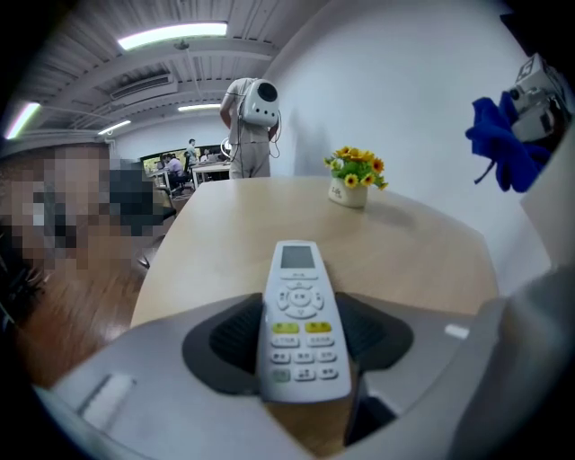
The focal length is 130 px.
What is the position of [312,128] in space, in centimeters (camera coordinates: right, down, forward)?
(21.7, -101.6, 119.4)

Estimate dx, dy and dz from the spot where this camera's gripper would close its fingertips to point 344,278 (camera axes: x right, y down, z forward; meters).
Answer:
(0.053, 0.004, 0.034)

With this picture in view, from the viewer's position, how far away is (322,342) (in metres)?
0.064

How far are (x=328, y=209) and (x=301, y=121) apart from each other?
5.004 ft

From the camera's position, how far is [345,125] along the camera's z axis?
0.851 meters

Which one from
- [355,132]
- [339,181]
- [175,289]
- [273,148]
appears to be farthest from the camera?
[273,148]

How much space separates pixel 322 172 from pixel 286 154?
0.861 m

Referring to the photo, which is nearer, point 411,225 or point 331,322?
point 331,322

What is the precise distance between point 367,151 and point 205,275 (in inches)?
17.80

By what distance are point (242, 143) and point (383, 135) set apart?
42.33 inches

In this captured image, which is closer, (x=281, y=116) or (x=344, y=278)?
(x=344, y=278)

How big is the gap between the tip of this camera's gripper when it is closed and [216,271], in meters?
0.101

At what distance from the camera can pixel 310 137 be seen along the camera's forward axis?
1254 mm

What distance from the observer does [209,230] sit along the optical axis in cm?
22.2

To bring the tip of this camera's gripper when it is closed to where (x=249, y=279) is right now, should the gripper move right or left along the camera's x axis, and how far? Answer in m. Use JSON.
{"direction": "left", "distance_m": 0.053}

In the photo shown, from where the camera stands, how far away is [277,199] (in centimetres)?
38.1

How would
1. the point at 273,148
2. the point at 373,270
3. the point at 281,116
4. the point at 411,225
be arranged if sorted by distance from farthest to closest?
the point at 273,148 → the point at 281,116 → the point at 411,225 → the point at 373,270

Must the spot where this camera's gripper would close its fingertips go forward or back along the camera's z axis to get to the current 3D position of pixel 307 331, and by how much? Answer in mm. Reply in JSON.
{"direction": "back", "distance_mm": 38}

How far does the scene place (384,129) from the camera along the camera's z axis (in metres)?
0.616

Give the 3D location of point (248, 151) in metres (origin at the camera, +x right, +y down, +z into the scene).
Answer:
(-0.378, -0.685, 1.082)

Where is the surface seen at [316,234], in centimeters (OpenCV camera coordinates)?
(4.4, 1.0, 22.7)

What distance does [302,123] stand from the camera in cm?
130.2

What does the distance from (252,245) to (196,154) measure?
482.0cm

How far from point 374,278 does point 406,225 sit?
9.17 inches

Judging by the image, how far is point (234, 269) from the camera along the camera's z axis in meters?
0.150

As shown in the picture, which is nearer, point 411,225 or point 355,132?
point 411,225

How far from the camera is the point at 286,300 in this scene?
0.092m
